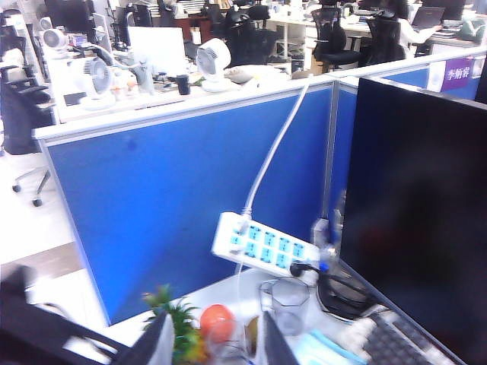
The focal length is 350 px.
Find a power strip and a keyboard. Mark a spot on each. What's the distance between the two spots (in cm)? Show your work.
Power strip: pixel (264, 249), depth: about 79.4 cm
Keyboard: pixel (383, 338), depth: about 68.1 cm
Gap across the image: about 27.3 cm
Depth gap = 79.4 - 68.1 = 11.3 cm
Distance = sqrt(gap across the image^2 + depth gap^2) = sqrt(27.3^2 + 11.3^2) = 29.5 cm
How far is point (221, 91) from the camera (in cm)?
230.7
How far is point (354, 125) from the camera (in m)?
0.520
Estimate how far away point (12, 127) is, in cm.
235.4
